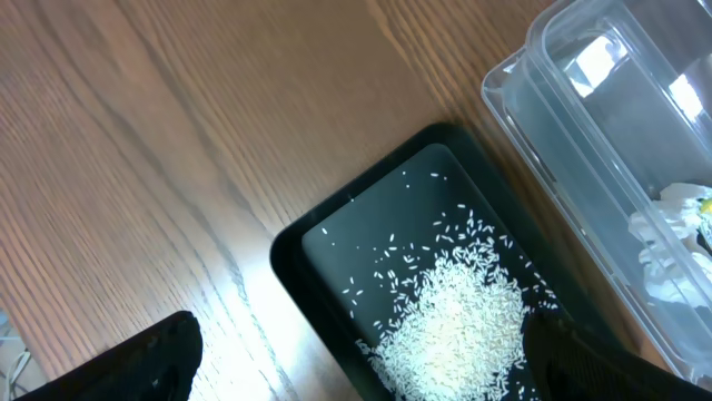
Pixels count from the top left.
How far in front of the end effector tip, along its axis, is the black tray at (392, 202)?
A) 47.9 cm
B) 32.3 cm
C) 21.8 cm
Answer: C
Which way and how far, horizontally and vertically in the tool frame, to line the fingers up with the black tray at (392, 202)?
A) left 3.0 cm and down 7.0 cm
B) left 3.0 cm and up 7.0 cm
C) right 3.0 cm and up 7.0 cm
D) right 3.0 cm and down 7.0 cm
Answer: D
